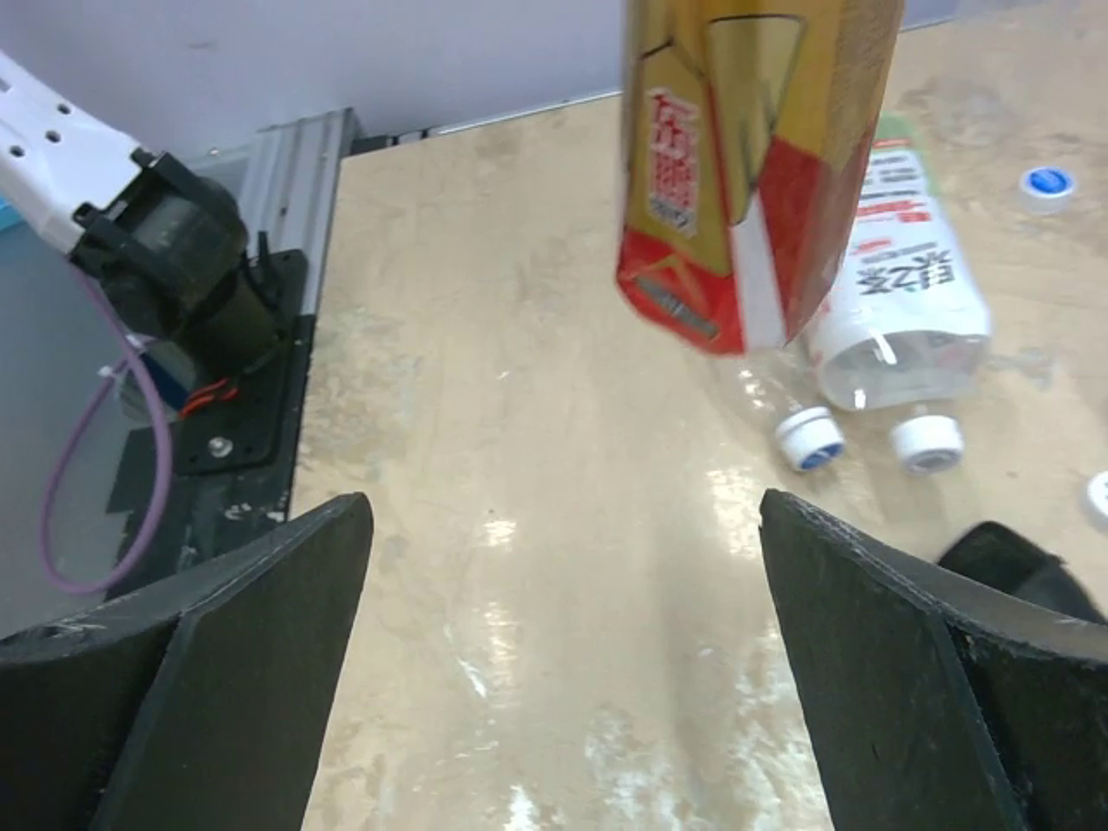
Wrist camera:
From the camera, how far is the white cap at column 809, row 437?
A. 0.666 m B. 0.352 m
B. 0.352 m
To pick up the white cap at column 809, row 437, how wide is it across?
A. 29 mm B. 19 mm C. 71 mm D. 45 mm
A. 29 mm
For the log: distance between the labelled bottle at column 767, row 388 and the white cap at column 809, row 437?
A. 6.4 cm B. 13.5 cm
A. 6.4 cm
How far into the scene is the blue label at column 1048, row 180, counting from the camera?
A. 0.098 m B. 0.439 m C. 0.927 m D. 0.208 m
B. 0.439 m
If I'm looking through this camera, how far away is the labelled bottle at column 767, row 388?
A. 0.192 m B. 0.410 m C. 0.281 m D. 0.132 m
B. 0.410 m
